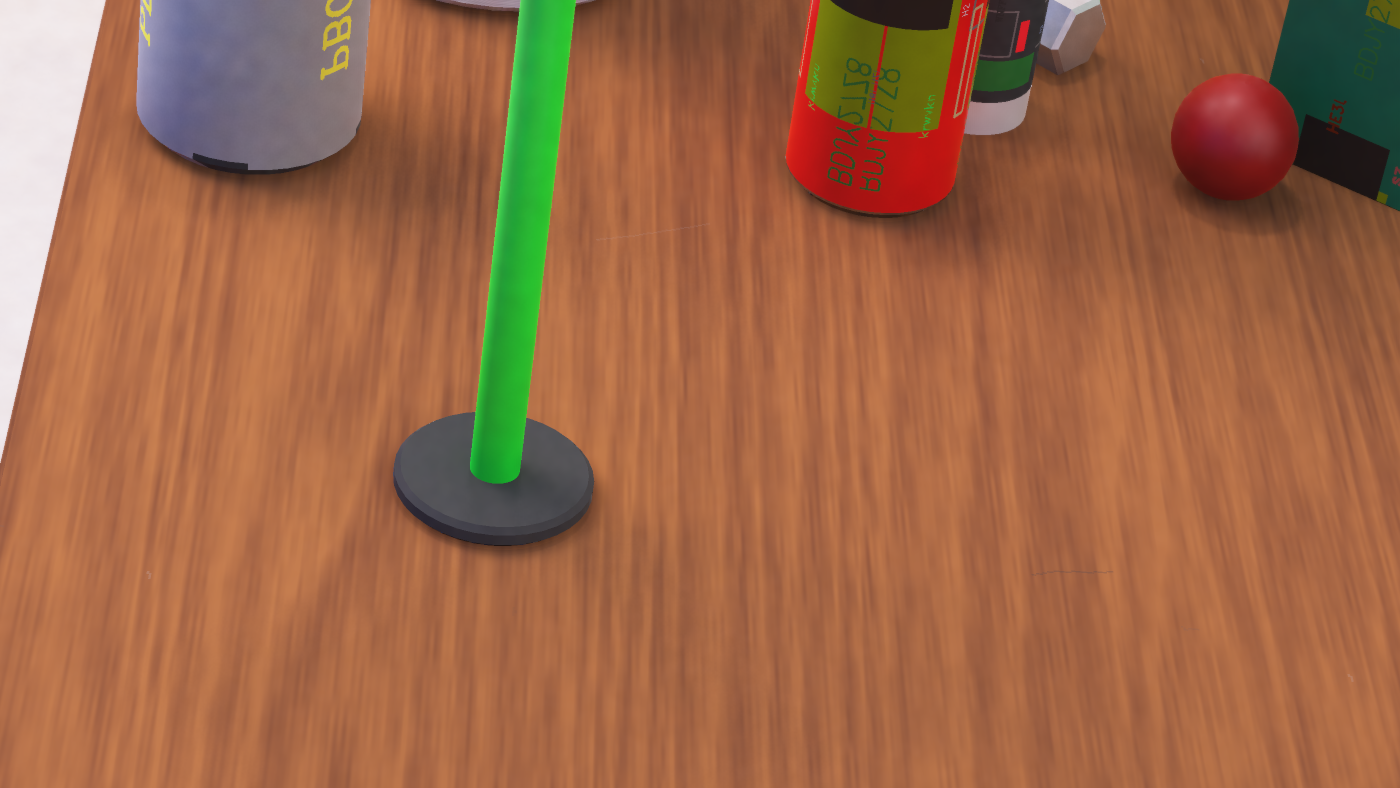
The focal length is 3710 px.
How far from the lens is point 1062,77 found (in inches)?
59.79

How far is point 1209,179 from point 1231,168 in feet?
0.04

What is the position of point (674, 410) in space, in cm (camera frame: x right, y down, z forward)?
(-0.9, 0.6, 129.9)

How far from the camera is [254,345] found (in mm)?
1300

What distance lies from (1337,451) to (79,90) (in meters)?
1.82

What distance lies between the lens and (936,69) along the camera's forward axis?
1376mm

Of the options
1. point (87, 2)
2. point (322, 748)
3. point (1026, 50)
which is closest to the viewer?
point (322, 748)

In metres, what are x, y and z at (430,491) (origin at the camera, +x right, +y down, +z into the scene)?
(-0.089, 0.032, 1.232)

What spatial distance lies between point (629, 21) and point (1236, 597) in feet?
1.31

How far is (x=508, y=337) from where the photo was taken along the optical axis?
1.21 meters

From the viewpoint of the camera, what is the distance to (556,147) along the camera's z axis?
1168 millimetres

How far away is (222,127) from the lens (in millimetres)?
1368

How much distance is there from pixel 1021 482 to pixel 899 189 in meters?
0.16

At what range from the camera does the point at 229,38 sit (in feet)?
4.42

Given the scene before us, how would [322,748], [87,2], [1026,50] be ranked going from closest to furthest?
[322,748] < [1026,50] < [87,2]

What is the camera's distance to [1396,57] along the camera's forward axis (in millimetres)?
1436

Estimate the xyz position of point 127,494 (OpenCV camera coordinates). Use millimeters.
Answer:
(-189, 33, 1224)

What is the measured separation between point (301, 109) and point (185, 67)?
1.77 inches

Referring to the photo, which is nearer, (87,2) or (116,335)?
(116,335)

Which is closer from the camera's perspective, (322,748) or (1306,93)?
(322,748)

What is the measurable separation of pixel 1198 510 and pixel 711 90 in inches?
11.76

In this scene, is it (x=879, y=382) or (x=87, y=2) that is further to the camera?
(x=87, y=2)

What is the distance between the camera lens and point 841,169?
55.20 inches
